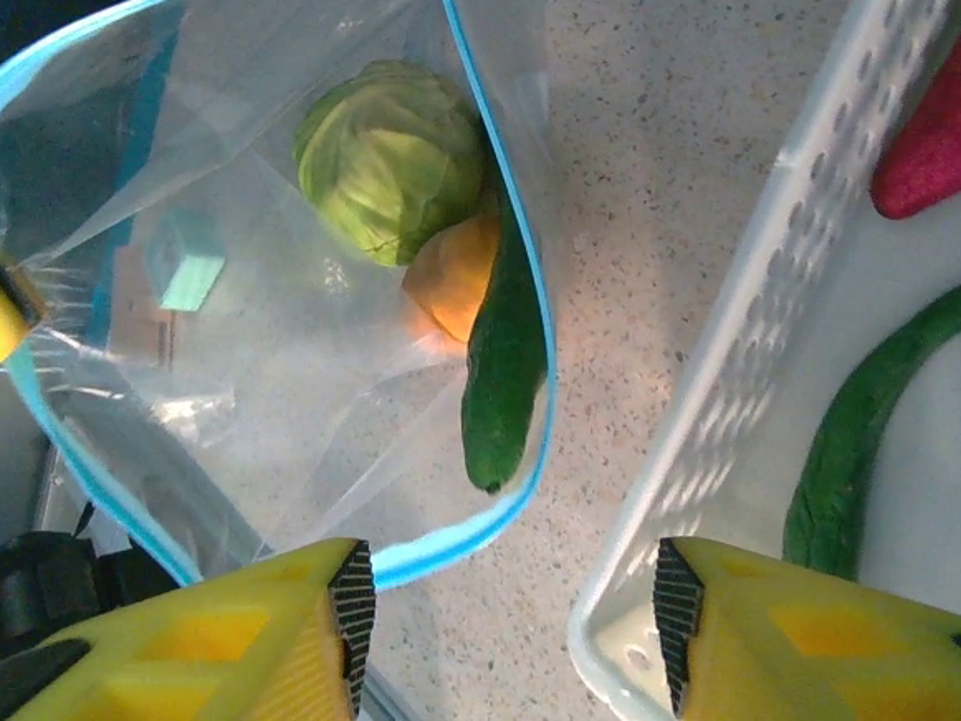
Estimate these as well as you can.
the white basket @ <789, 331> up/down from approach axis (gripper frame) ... down: 3.2 centimetres
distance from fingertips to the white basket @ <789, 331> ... 17.8 centimetres
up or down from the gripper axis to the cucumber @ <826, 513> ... down
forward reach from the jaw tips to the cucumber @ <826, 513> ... 10.0 centimetres
